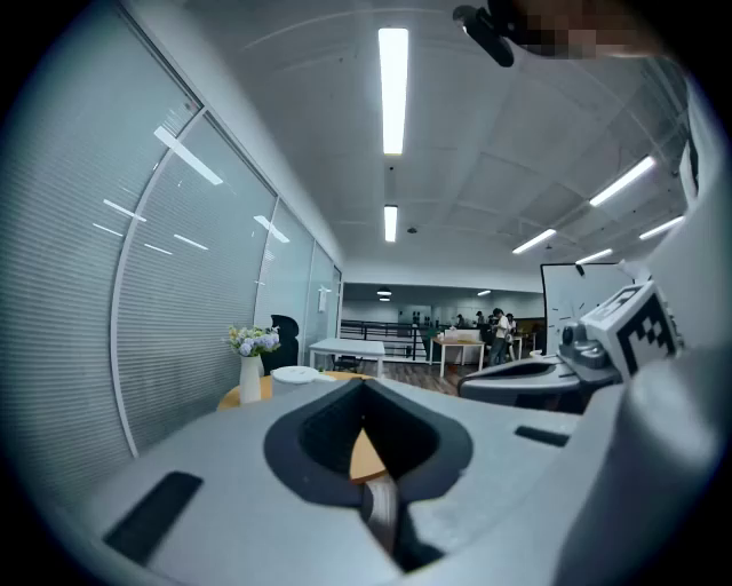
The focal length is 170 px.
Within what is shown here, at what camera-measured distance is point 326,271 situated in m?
3.28

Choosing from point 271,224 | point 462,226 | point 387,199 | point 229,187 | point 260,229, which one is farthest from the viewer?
point 462,226

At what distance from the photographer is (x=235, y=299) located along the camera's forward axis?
115.9 cm

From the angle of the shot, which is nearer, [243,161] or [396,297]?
[243,161]

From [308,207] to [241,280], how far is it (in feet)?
5.15

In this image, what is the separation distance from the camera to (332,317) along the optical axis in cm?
379.2

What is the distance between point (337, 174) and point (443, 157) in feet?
5.66

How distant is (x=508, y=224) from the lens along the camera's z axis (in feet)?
11.55

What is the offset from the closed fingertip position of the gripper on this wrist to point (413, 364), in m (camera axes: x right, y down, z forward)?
(1.179, 1.728, 3.879)

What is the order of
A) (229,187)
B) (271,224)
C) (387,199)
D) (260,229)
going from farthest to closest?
(387,199), (271,224), (260,229), (229,187)

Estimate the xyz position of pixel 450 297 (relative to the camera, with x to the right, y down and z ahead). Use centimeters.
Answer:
(241.3, 13.2, 462.1)

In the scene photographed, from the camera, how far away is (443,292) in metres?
4.67

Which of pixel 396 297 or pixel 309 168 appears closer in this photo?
pixel 309 168

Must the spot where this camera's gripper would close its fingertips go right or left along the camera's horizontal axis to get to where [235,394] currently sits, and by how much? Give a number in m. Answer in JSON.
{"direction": "left", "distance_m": 0.632}

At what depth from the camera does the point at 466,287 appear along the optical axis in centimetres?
418.6

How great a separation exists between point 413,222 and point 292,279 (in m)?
3.21

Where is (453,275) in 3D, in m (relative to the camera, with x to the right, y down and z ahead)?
(2.309, -0.450, 4.219)

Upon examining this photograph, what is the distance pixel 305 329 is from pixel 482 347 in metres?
3.45

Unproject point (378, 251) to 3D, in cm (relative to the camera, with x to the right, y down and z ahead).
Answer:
(33.5, -108.8, 446.4)

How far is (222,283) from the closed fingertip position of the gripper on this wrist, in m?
1.39

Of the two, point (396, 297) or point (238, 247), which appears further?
point (396, 297)

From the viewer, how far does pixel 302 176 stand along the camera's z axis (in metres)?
2.01

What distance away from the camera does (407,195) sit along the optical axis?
3083 mm

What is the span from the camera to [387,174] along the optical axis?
8.607 ft

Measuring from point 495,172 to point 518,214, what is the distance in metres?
1.66

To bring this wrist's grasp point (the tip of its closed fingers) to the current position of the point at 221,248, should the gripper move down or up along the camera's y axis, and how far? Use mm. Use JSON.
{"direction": "up", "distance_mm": 362}

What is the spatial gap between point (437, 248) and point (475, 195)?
1.68 meters
